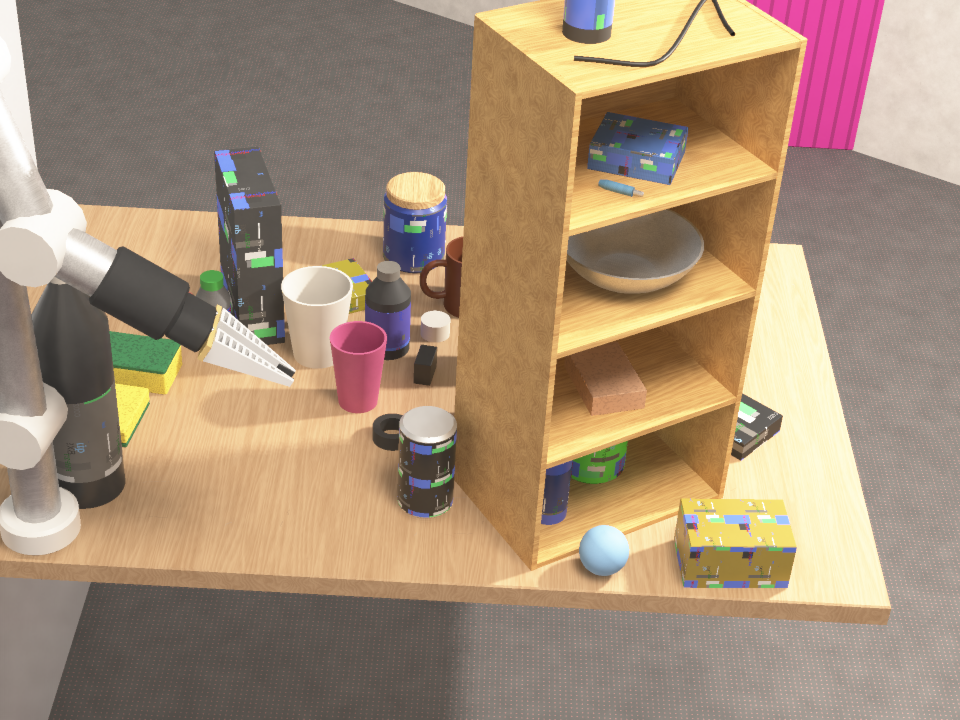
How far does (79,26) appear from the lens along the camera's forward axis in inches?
184.70

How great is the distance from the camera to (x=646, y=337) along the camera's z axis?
1945mm

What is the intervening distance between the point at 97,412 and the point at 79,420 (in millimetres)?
21

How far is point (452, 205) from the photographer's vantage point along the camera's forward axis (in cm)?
399.5

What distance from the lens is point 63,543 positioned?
71.65 inches

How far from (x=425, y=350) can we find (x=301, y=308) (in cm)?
17.3

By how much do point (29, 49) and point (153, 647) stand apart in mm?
2354

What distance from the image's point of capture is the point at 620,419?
71.46 inches

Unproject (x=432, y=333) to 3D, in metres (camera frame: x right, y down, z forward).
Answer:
(-0.064, -0.036, 2.171)

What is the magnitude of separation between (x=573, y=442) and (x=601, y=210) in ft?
0.975

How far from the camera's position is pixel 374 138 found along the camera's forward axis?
4246 millimetres

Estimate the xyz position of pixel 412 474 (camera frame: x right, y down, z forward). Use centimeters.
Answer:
(-7.7, 13.1, 185.8)

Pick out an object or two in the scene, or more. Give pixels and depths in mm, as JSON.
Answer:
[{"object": "box", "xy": [250, 241], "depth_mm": 2053}]

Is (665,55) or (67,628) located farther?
(67,628)

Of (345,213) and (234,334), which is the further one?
(345,213)

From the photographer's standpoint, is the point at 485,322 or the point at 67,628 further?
the point at 67,628

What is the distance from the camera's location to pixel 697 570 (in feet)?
5.939

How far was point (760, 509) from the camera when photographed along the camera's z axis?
72.54 inches
